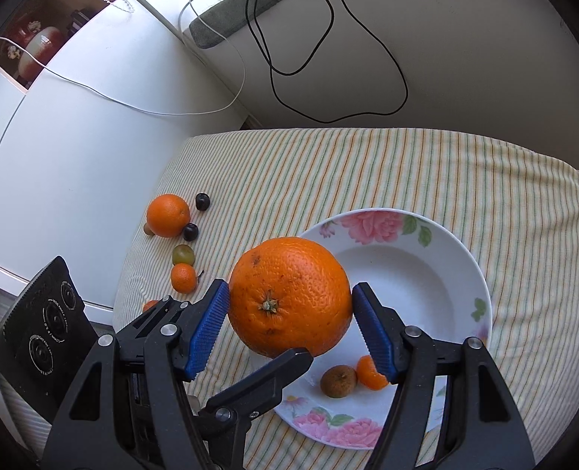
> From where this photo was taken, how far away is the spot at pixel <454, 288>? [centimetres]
12.2
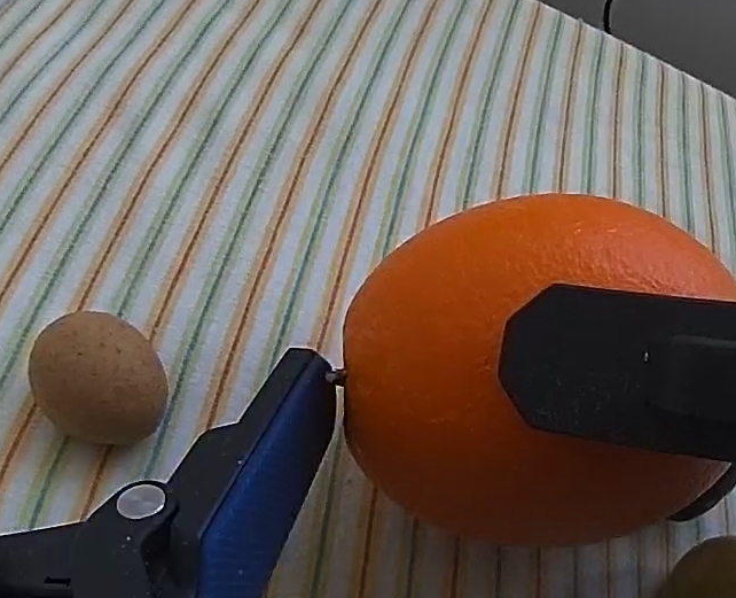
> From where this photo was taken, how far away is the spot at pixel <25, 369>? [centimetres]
13.9
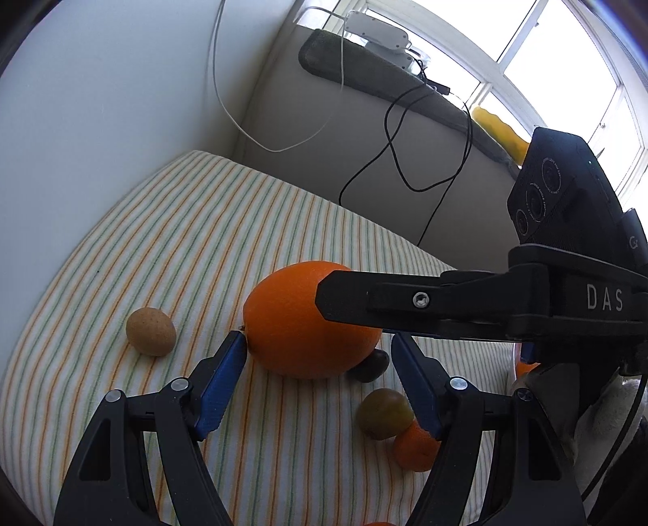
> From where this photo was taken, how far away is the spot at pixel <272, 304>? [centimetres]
10.9
